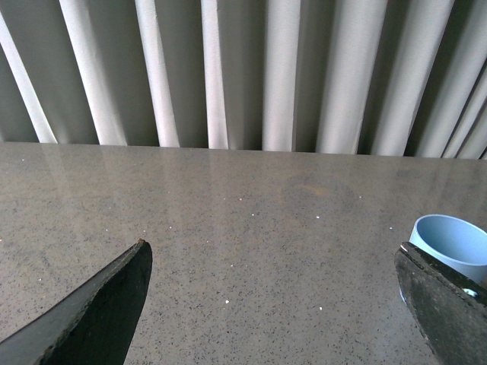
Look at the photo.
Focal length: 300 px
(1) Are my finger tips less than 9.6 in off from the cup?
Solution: No.
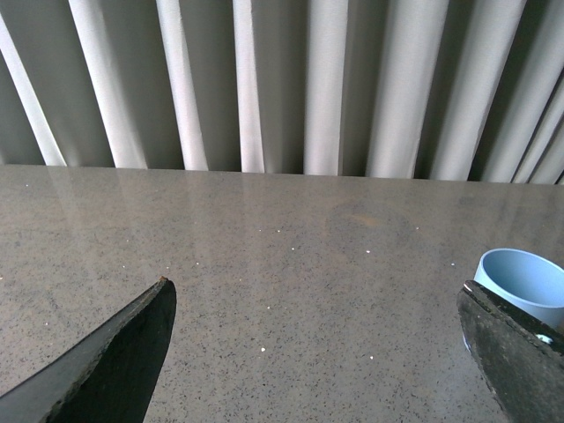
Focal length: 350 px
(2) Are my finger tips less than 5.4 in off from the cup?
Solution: No.
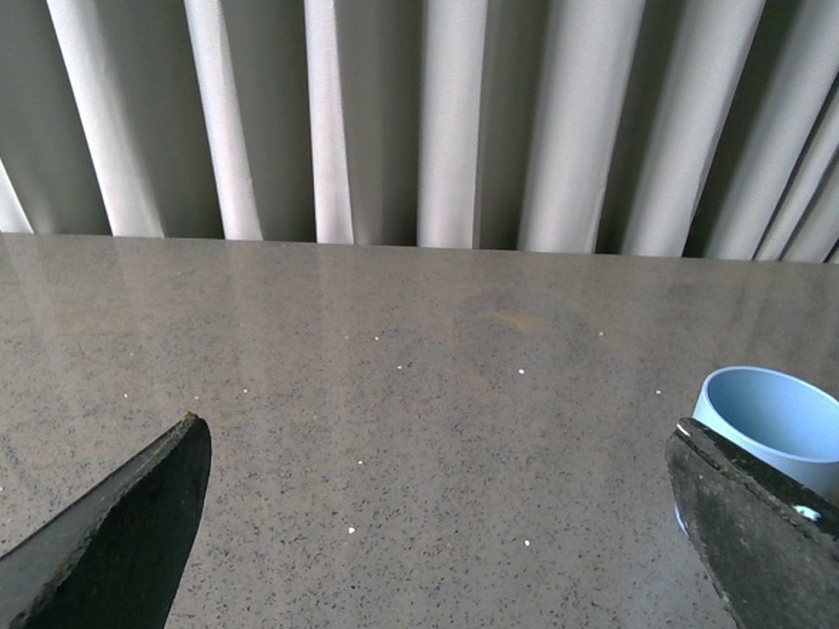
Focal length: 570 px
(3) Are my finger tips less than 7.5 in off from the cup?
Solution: No.
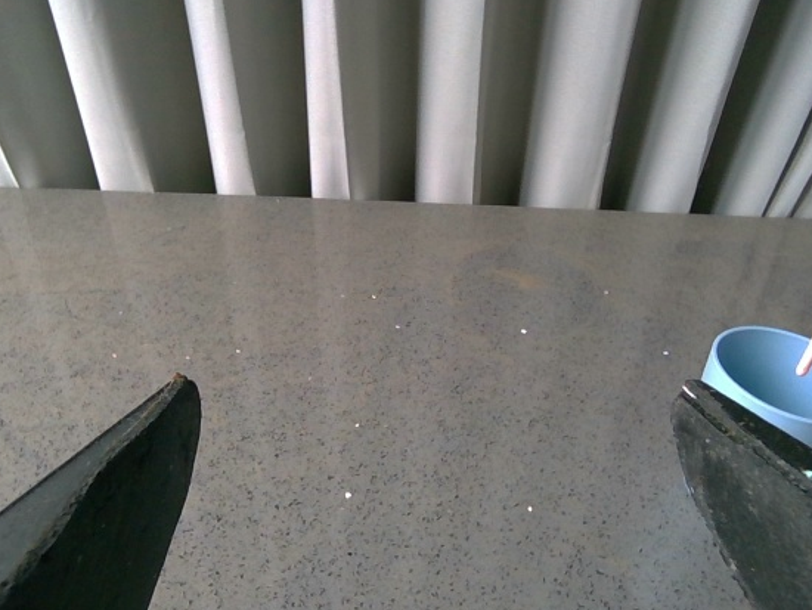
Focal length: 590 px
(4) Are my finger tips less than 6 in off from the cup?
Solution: No.
